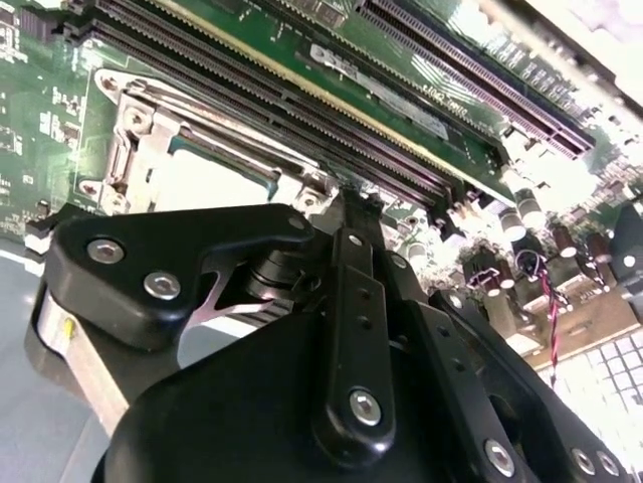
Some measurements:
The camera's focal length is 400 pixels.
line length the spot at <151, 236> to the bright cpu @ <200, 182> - 7.5 cm
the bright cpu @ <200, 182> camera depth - 15.4 cm
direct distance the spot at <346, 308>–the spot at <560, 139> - 9.5 cm
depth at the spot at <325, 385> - 6.4 cm
